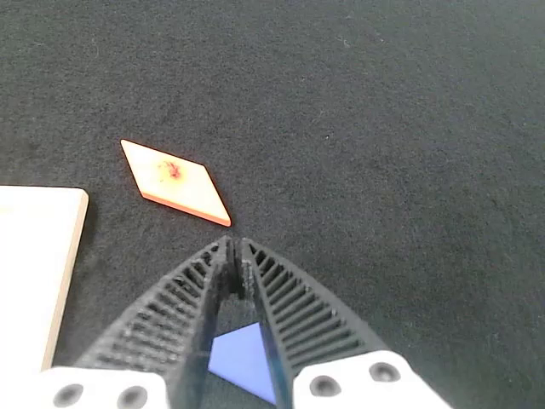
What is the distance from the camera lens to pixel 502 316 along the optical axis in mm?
187

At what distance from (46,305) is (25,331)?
0.013 meters

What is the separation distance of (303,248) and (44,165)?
0.473ft

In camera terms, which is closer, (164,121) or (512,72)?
(164,121)

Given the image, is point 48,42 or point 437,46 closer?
point 48,42

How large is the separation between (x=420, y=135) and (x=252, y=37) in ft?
0.431

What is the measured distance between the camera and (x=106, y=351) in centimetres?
8.6

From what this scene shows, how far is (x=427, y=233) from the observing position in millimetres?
205

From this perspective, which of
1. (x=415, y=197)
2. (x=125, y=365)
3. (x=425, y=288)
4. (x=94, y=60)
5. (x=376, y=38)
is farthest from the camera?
(x=376, y=38)

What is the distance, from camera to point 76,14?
10.49 inches

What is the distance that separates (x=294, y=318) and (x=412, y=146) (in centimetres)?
16.9

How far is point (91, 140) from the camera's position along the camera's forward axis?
21.7 centimetres

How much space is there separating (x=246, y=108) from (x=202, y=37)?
0.069m

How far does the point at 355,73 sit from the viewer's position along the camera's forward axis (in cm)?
25.9

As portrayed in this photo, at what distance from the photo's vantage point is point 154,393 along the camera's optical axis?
72 millimetres

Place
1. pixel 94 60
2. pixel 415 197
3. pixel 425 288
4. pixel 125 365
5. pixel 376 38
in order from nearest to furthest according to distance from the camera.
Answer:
1. pixel 125 365
2. pixel 425 288
3. pixel 415 197
4. pixel 94 60
5. pixel 376 38

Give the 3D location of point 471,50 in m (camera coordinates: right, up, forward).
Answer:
(0.147, 0.107, 0.280)

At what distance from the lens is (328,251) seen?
0.196 m

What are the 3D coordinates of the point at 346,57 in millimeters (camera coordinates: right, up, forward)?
(54, 97, 266)

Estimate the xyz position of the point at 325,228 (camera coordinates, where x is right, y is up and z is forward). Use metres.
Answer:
(0.030, -0.016, 0.202)

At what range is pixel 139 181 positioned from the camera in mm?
200
